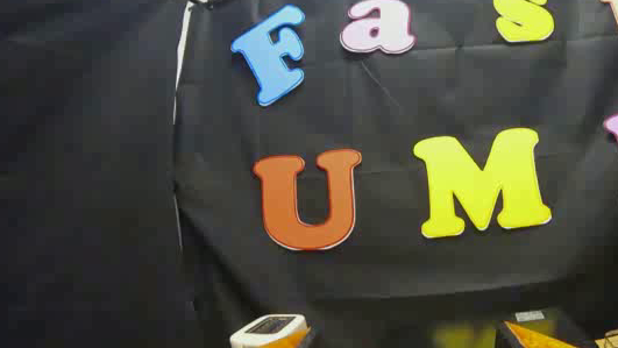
Range to the spot at pixel (572,281)? -> 71.5 centimeters
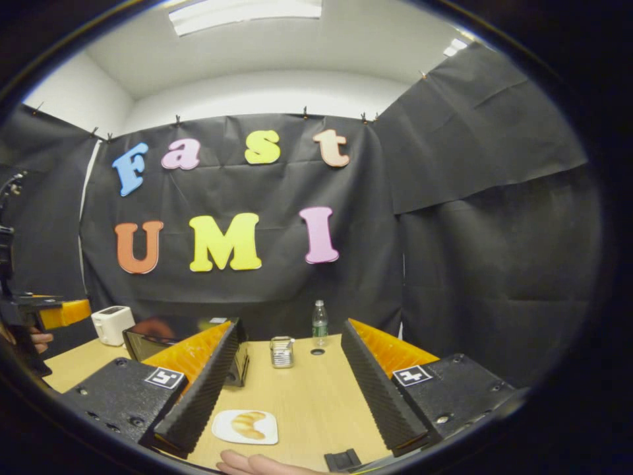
Range to the spot at pixel (275,309)? -> 95.6 centimeters
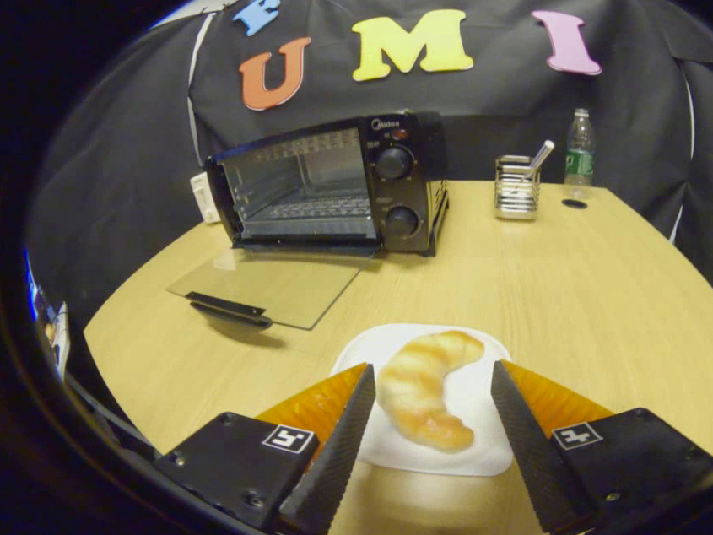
Range to the croissant seen at (422,388)? -> 15.3 centimeters
